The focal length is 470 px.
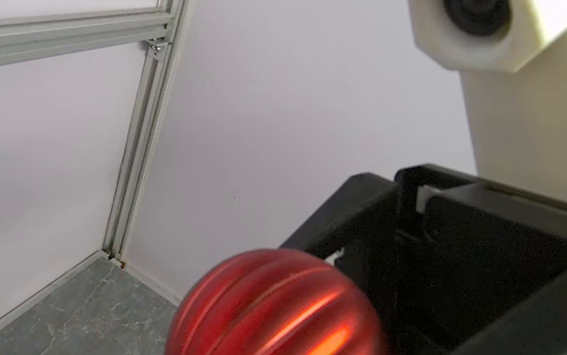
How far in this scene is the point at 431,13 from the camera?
0.122 meters

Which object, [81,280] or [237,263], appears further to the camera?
[81,280]

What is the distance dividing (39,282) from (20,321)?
0.262ft

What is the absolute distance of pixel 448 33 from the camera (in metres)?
0.122

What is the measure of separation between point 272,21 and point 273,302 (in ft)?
1.951

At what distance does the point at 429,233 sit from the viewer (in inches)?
6.30

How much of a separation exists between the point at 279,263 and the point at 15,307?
2.187 ft

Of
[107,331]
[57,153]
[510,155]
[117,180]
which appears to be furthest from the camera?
[117,180]

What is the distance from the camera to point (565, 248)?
0.410ft

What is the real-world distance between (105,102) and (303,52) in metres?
0.282

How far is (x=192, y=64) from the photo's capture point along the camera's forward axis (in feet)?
2.314

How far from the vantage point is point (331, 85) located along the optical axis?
2.149 feet

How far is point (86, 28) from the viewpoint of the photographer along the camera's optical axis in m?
0.500

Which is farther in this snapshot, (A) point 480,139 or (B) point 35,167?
(B) point 35,167

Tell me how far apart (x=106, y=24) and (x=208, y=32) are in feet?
0.603

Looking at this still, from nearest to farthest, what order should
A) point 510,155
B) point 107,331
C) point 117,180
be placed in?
point 510,155 → point 107,331 → point 117,180

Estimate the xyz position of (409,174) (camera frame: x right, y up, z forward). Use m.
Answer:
(0.042, 0.000, 0.177)

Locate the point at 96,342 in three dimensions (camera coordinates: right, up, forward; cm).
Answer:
(-27.3, -22.6, 63.2)

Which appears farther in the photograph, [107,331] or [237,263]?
[107,331]

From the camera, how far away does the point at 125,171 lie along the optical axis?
0.768m

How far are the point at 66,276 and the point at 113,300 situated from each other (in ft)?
0.286

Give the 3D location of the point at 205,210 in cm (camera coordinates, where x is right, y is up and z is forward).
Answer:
(-13.3, -5.2, 76.0)

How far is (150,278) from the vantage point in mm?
796
